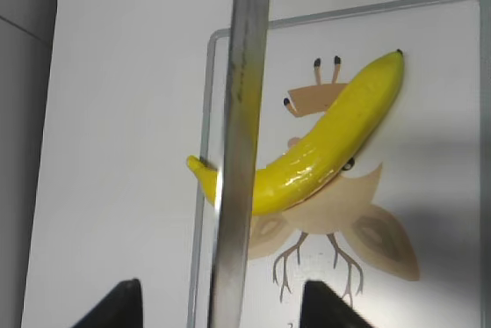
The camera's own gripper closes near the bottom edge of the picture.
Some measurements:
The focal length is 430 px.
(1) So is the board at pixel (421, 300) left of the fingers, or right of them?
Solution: Right.
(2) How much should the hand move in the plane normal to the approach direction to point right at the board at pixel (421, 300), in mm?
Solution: Right by 139 millimetres; down by 95 millimetres.
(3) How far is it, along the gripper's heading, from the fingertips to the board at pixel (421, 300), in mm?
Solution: 150 millimetres.
